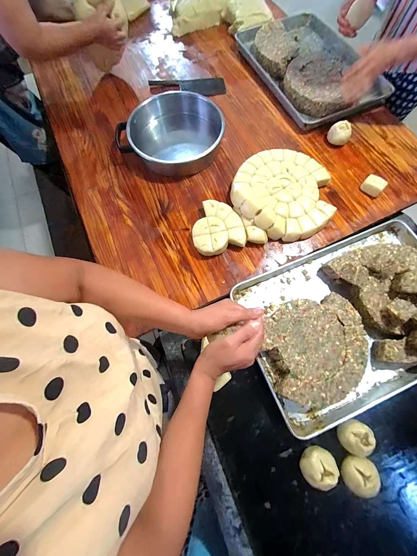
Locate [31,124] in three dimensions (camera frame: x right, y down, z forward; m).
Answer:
(-0.723, -0.636, 0.904)

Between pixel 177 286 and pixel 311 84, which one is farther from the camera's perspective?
pixel 311 84

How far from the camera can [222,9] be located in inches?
39.07

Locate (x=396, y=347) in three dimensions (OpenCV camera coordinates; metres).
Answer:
(0.486, 0.175, 0.585)

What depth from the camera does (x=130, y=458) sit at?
255 mm

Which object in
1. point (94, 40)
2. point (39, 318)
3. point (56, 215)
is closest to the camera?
point (39, 318)

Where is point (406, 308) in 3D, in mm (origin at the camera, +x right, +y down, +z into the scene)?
(506, 75, 570)

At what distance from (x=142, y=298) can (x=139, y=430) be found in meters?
0.176

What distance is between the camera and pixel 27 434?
0.673ft

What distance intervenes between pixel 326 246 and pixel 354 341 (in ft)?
0.898

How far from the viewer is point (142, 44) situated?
0.972 m

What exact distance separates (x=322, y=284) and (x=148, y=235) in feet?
1.831

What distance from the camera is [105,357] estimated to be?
0.293 m

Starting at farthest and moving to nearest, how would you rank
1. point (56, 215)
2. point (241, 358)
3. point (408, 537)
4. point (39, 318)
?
point (56, 215) → point (408, 537) → point (241, 358) → point (39, 318)

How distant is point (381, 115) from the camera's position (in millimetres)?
954

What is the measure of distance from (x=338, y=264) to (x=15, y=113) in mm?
1290

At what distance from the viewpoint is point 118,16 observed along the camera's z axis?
0.751 m

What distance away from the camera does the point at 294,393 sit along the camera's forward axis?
55.3 cm

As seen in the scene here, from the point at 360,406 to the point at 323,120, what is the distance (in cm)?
94.1

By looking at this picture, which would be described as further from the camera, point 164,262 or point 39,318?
point 164,262

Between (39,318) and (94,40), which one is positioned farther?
(94,40)

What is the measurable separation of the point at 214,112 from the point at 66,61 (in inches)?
27.19

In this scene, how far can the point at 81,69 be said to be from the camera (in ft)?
2.999
